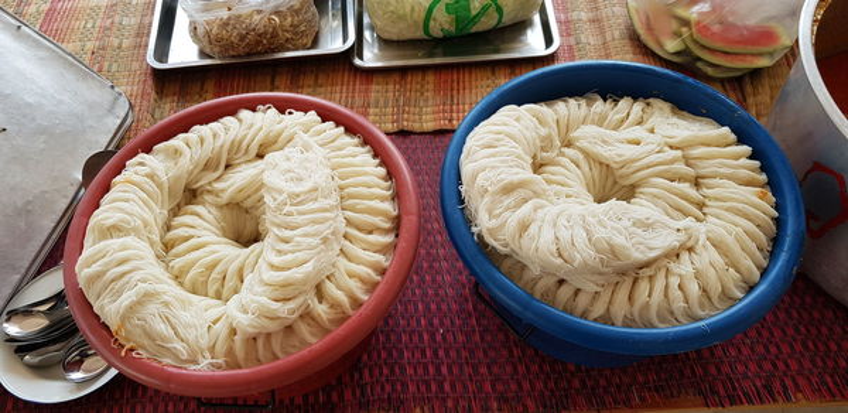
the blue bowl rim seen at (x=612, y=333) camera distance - 68.9 cm
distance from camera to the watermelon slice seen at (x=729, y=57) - 106.9 cm
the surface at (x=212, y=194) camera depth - 81.3 cm
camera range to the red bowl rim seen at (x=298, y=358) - 68.1 cm
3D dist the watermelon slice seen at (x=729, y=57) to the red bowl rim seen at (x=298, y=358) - 78.0 cm
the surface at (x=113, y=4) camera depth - 127.4 cm
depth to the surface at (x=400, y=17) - 110.7 cm
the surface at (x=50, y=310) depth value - 85.8 cm
